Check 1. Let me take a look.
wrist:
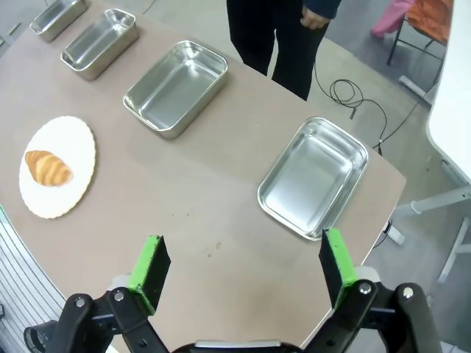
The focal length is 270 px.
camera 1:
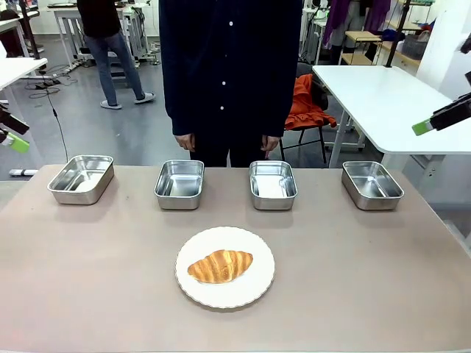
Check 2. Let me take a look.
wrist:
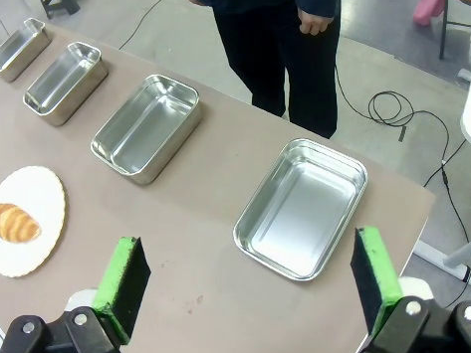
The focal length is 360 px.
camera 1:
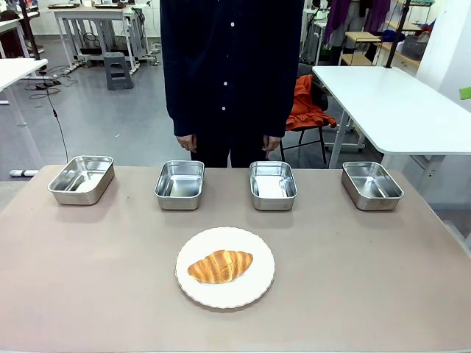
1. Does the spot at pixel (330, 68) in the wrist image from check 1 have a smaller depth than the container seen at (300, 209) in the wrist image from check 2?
no
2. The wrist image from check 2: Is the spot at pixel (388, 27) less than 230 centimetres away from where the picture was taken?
yes
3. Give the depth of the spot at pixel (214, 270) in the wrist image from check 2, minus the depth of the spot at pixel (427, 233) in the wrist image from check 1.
-72.6 centimetres
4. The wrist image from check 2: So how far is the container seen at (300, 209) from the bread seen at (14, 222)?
roughly 49.8 centimetres
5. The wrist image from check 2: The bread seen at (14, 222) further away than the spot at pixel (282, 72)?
no
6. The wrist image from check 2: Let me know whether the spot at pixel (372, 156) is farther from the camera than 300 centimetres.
no
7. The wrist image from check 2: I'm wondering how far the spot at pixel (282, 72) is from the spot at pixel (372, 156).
roughly 55.4 centimetres
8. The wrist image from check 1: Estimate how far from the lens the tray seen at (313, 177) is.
roughly 45.3 centimetres
